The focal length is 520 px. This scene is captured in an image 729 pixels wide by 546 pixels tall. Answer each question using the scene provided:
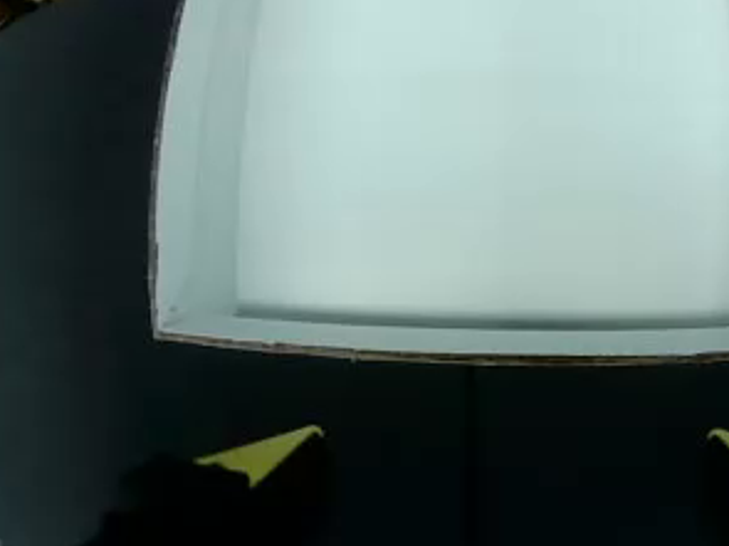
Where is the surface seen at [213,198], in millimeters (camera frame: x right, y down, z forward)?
(-108, -50, 355)

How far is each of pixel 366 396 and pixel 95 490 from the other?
1.139ft

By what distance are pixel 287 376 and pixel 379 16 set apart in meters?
0.275

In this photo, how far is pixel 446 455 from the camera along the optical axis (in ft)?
1.179

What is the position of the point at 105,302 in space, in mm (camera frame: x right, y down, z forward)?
(-246, 28, 443)

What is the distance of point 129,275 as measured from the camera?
0.432 meters

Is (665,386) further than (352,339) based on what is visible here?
Yes

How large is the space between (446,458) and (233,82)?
0.315m

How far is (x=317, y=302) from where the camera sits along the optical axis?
375 millimetres

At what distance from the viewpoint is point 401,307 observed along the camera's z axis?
0.358 m

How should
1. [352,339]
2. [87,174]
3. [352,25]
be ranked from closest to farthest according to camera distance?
[352,339] < [352,25] < [87,174]

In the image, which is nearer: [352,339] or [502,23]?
[352,339]

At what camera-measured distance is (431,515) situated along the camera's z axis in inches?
14.41

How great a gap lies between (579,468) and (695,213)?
0.657ft

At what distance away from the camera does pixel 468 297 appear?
13.57 inches

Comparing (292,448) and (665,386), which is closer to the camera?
(292,448)

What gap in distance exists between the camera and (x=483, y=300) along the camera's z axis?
13.46 inches

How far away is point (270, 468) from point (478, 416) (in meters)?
0.287

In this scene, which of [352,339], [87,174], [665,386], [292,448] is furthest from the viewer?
[87,174]

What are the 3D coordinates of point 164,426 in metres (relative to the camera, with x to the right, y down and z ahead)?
(-0.186, 0.133, 0.431)

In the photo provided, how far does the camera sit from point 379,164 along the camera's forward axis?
14.09 inches

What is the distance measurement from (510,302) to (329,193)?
147 mm

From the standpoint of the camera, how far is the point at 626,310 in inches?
12.39
